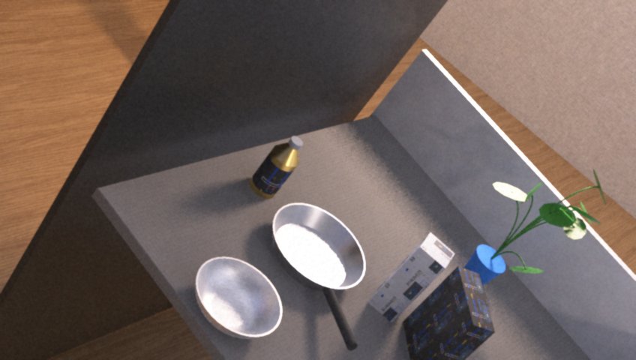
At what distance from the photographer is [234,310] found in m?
1.980

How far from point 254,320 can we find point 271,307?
0.045m

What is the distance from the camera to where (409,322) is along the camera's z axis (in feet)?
7.286

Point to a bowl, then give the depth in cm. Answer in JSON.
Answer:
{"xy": [237, 298], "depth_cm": 200.5}

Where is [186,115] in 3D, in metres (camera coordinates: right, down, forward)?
(-0.284, -0.139, 2.137)

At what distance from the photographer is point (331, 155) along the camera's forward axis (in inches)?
100.36

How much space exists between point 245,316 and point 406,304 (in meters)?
0.397

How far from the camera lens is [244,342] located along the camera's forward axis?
6.366ft

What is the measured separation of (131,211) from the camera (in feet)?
6.623

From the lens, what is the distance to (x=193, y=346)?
3087mm

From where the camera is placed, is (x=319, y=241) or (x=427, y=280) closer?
(x=427, y=280)

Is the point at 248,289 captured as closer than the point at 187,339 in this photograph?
Yes

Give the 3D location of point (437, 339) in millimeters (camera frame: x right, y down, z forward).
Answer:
(255, 340, 2107)

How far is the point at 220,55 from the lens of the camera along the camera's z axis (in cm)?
202.2

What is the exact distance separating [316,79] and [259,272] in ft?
2.064

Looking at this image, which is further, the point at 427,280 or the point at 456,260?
the point at 456,260

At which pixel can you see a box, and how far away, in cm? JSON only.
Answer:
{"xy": [411, 277], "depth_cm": 215.3}

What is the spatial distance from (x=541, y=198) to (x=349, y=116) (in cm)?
60.6

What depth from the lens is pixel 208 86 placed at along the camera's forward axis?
2095mm
